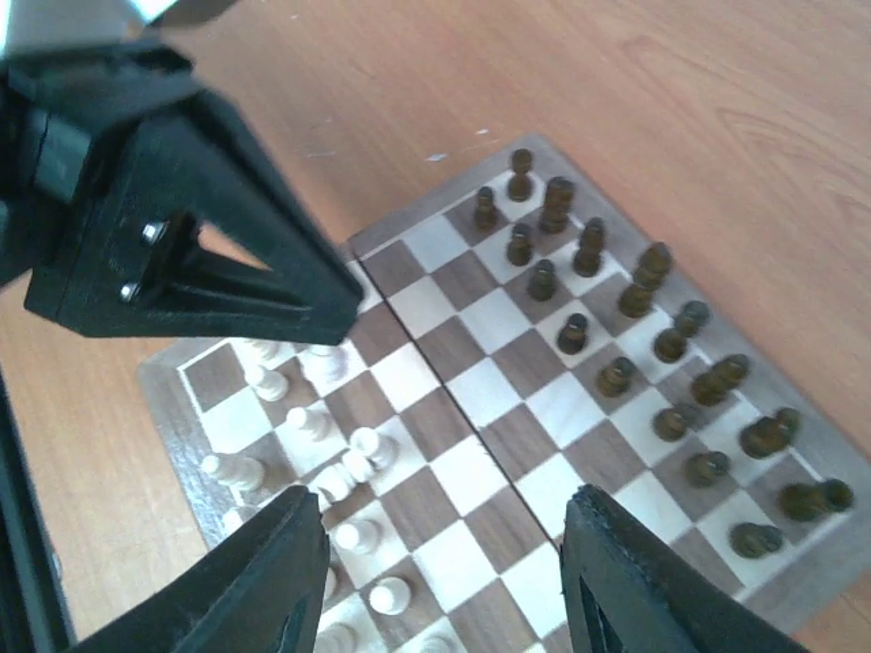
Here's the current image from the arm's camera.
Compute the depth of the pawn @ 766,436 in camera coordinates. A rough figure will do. 9 in
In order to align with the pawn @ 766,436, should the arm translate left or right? right
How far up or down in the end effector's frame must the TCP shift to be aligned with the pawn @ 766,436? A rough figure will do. down 3 in
